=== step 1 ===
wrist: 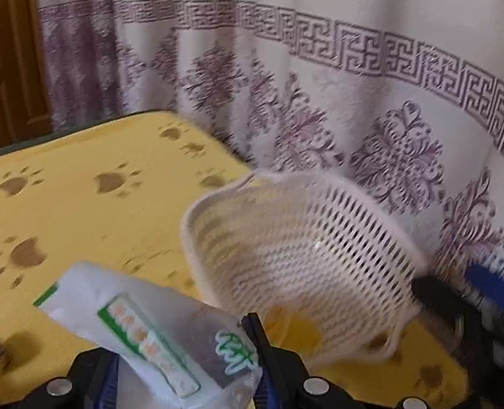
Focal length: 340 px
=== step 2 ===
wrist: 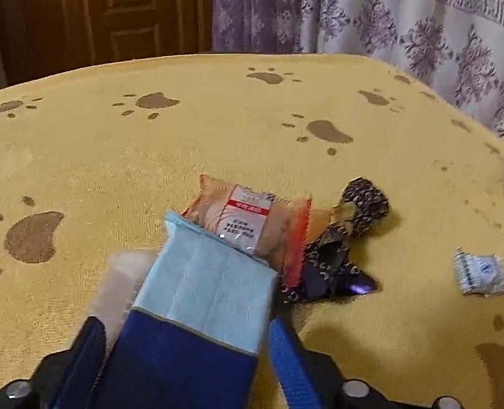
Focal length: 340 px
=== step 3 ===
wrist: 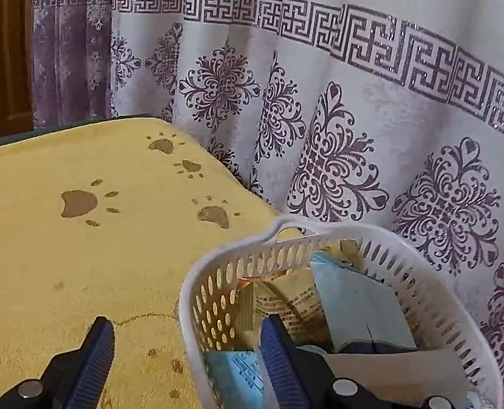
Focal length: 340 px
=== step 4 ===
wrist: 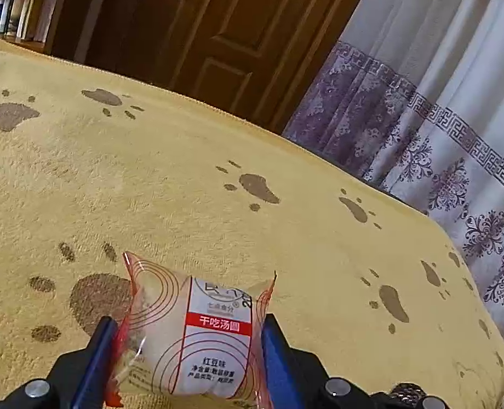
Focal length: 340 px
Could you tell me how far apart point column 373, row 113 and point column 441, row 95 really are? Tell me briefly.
Roughly 10 in.
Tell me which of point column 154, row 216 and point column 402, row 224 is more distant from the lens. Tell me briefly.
Point column 402, row 224 sits farther back.
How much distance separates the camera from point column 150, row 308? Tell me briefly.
Depth: 4 in.
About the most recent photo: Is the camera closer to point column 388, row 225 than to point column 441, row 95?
Yes
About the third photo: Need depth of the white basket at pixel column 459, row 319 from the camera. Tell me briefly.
Its depth is about 7 in.
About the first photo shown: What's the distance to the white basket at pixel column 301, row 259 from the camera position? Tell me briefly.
It's about 12 in away.
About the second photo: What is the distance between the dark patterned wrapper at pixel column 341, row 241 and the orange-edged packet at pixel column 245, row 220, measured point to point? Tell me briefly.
Looks like 2 in.
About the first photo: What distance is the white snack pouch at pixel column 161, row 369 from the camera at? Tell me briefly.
Approximately 3 in.
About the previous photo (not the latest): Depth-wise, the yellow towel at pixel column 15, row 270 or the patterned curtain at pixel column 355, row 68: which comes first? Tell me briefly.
The yellow towel is the nearer one.
